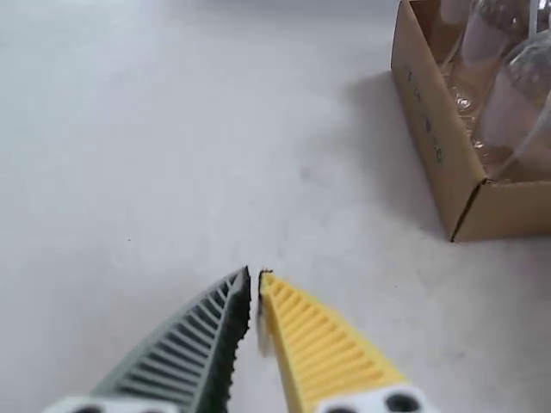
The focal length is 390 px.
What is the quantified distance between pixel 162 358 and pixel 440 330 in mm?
134

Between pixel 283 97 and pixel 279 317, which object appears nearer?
pixel 279 317

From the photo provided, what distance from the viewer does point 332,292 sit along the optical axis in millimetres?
193

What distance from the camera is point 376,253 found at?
0.202 meters

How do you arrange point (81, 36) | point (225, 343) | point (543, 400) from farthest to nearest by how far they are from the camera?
point (81, 36) > point (543, 400) > point (225, 343)

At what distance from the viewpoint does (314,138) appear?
0.254 m

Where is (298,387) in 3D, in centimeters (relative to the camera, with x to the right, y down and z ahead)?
(0.5, 3.9, 8.5)

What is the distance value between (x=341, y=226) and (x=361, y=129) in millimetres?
76

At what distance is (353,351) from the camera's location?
93 mm

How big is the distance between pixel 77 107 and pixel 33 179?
7.0 centimetres

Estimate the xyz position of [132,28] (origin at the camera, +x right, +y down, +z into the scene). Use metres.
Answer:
(-0.132, -0.165, 0.360)

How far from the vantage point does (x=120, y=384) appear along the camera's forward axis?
3.20 inches

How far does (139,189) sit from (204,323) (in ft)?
0.541

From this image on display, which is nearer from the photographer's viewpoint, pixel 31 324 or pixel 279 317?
pixel 279 317

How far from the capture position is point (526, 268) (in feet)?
0.619

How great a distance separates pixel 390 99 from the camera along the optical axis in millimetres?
268

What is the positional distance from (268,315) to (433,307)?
3.94 inches

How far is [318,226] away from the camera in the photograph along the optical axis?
0.215m

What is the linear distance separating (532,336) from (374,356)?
121mm

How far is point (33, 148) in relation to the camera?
0.279 meters

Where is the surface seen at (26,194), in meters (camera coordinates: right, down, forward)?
(-0.163, -0.008, 0.254)

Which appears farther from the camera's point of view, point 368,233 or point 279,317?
point 368,233

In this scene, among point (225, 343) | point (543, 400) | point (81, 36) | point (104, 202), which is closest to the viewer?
point (225, 343)
